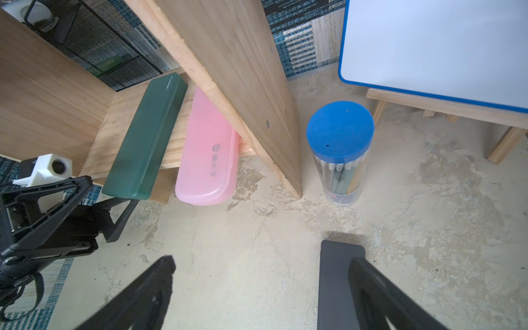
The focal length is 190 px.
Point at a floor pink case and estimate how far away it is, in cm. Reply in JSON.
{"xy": [206, 181], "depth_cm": 20.5}
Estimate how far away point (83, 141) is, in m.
0.371
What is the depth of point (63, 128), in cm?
34.4
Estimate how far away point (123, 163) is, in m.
0.276
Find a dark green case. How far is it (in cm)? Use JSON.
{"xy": [132, 174], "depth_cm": 25.8}
